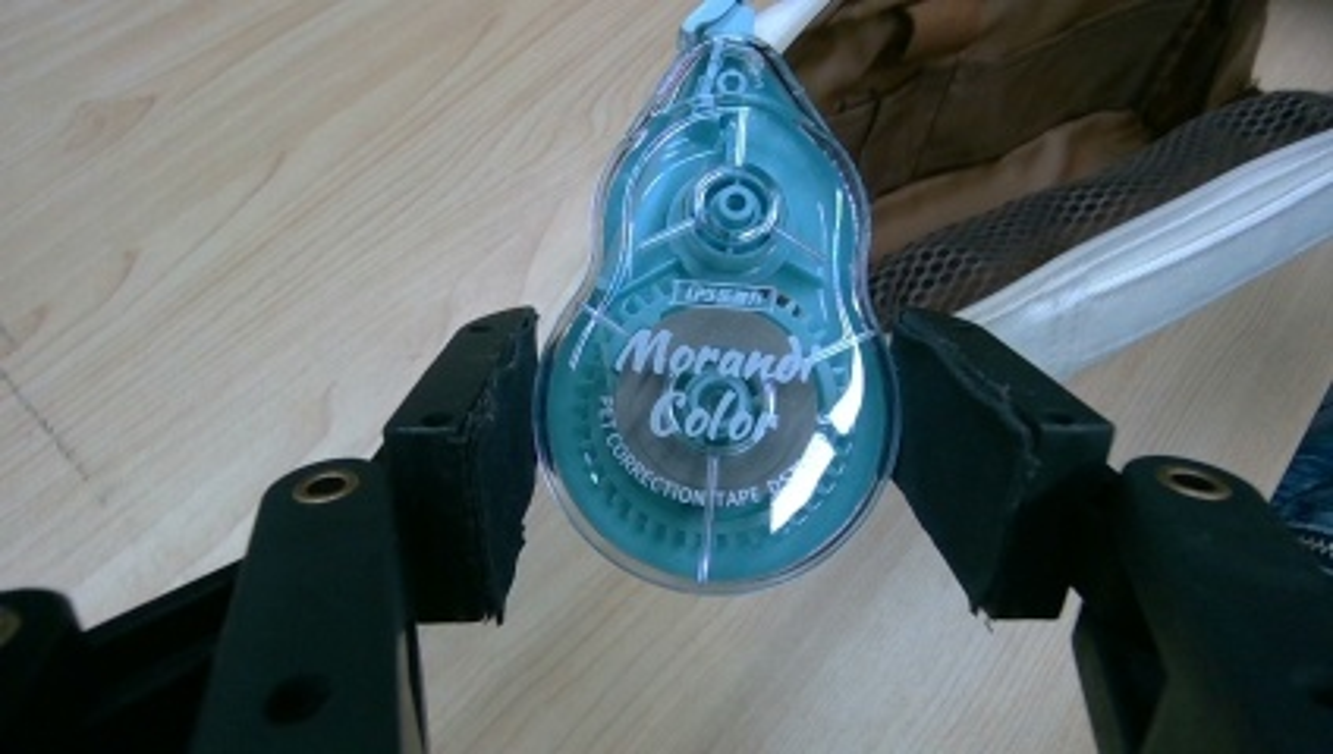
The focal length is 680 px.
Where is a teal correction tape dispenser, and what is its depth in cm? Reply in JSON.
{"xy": [718, 394], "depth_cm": 9.1}
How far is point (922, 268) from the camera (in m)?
0.19
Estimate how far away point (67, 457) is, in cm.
21.1
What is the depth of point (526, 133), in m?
0.28
